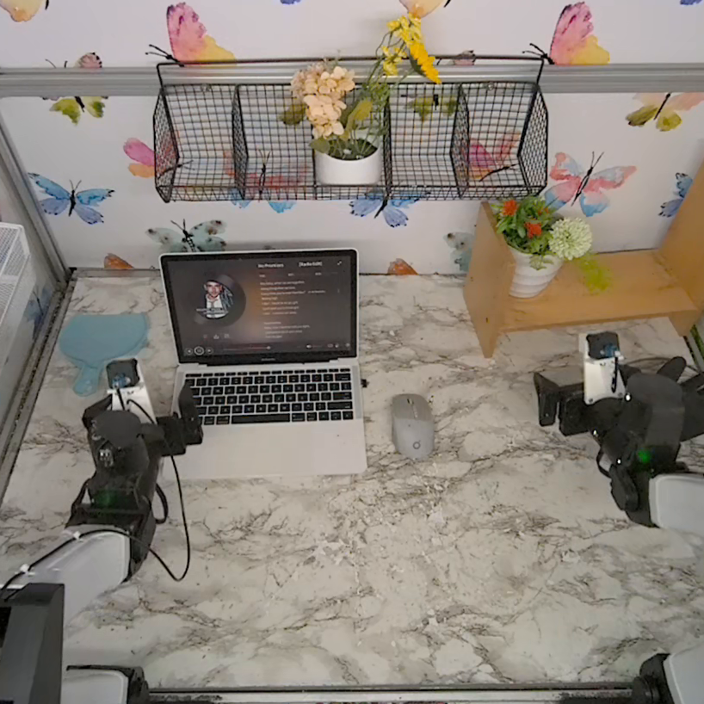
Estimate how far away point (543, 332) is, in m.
1.14
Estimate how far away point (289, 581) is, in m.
0.87
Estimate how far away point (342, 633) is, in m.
0.83
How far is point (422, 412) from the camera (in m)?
1.01
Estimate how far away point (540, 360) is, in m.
1.11
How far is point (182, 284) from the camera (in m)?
1.01
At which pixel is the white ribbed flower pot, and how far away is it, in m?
(530, 275), 1.020 m
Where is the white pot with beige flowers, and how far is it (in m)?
(345, 142), 0.908 m
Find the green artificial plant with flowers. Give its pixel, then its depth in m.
(528, 226), 0.974 m
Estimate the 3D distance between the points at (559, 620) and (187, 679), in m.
0.48
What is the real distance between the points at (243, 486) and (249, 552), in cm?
10.0
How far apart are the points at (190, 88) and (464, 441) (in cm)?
66.9
